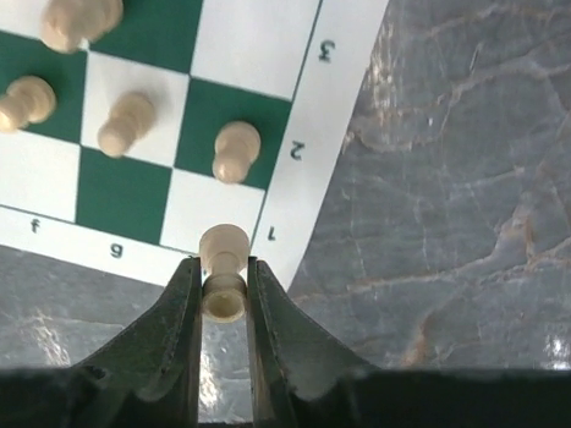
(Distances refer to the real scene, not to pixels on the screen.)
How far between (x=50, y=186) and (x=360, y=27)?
133 mm

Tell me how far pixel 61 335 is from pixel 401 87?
192 millimetres

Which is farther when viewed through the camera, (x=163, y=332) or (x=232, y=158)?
(x=232, y=158)

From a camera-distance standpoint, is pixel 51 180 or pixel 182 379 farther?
pixel 51 180

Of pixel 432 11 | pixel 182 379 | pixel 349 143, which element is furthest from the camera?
pixel 349 143

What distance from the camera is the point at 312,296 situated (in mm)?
229

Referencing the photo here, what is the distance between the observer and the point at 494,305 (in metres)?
0.227

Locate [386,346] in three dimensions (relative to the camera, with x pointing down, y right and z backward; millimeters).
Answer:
(59, 44, -241)

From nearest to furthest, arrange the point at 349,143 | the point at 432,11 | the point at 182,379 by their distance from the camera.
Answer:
the point at 182,379 < the point at 432,11 < the point at 349,143

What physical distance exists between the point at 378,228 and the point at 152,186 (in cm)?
9.0

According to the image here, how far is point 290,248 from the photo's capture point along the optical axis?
0.710 ft

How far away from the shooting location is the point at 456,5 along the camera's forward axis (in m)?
0.170

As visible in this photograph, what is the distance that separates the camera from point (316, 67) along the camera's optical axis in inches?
7.07

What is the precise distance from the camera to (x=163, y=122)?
191 mm

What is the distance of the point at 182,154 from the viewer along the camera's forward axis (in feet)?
0.647

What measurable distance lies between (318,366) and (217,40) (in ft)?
0.429

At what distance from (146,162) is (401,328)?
13.0 cm

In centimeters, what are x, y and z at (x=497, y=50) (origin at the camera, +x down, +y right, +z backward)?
(-5.3, 6.8, -17.7)

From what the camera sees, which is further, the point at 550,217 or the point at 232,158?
the point at 550,217

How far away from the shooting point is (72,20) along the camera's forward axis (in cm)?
14.0

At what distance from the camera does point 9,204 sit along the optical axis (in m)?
0.211

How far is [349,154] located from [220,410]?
153 millimetres

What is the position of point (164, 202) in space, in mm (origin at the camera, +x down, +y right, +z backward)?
(-5, -49, -208)
